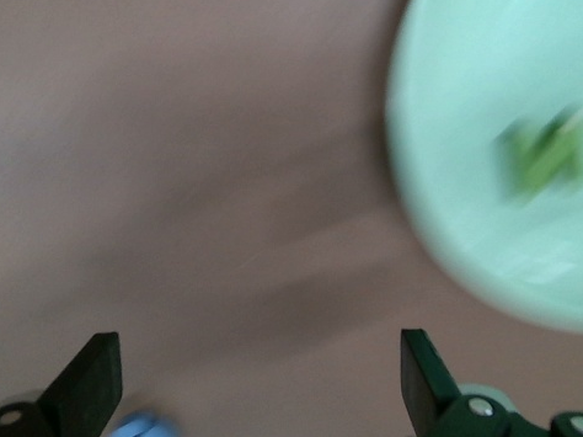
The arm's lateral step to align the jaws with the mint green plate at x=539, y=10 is 4.2 in right.
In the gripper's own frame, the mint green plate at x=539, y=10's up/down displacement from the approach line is 4.6 in up.
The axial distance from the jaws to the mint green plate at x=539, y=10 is 1.3 in.
